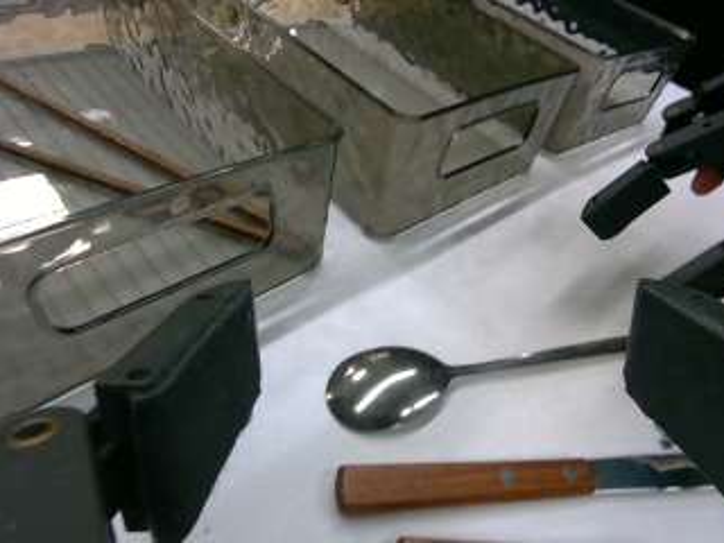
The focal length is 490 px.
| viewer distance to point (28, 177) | 259 mm |
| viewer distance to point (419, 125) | 216 mm |
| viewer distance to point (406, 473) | 174 mm |
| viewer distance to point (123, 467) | 66 mm |
